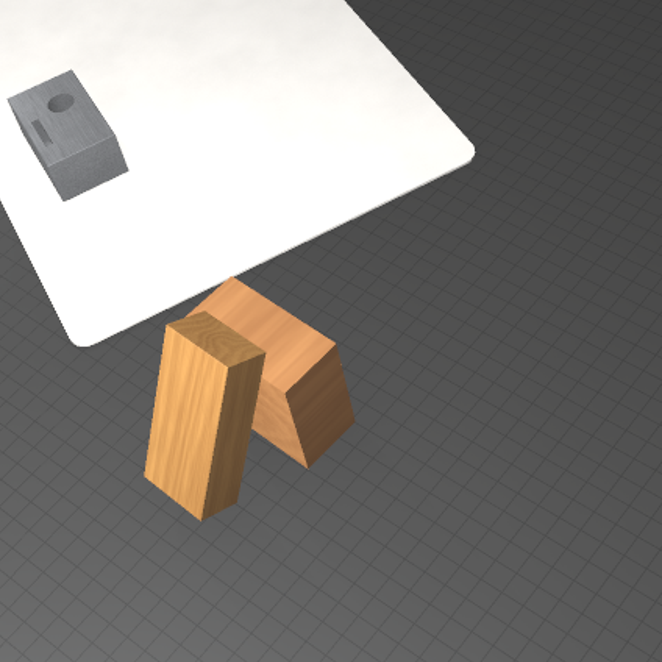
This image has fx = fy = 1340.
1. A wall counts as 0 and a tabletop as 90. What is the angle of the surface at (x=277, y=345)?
90°
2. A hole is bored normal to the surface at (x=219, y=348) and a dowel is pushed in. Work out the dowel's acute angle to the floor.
62°
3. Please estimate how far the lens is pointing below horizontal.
51°
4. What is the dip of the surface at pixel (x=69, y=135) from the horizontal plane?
0°
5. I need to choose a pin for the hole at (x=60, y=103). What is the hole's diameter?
2 cm
